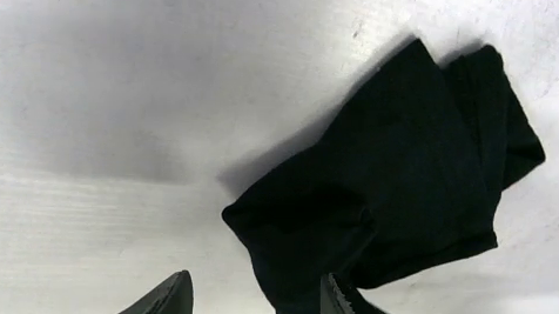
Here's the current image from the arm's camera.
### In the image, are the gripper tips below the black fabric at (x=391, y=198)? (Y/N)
Y.

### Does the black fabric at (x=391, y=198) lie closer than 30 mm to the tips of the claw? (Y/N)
N.

